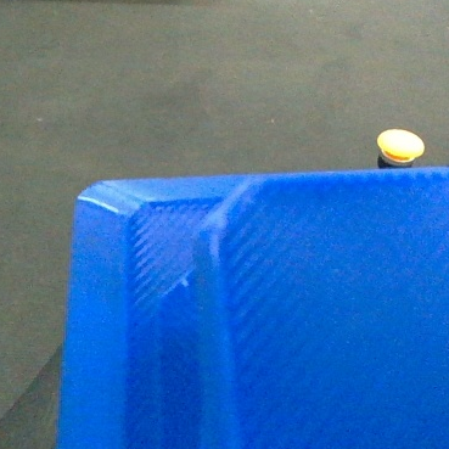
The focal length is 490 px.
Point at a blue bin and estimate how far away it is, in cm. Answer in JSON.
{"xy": [327, 324], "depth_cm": 6.2}
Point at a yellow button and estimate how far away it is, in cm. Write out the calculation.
Position in the image: (400, 145)
Edge pixels: (379, 145), (424, 145)
Size in the image = 424 − 379 = 45 px
True size ≈ 3.8 cm
Distance from the camera = focal length × true size / size in the image = 490 × 3.8 / 45 = 41.4 cm
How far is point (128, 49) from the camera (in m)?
0.778
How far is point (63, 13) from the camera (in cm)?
89.1
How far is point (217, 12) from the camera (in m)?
0.924
